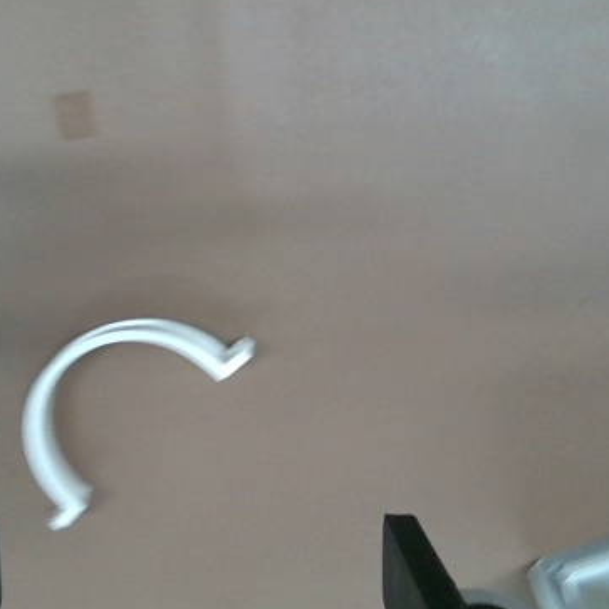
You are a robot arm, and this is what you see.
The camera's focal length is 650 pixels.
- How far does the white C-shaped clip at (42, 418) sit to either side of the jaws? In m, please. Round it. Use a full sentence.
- Centering the tool tip on the white C-shaped clip at (42, 418) calls for a sideways translation of 0.13 metres to the left.
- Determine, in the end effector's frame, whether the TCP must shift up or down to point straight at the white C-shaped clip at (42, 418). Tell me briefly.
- Move the gripper down.
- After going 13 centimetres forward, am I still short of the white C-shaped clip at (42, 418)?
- yes
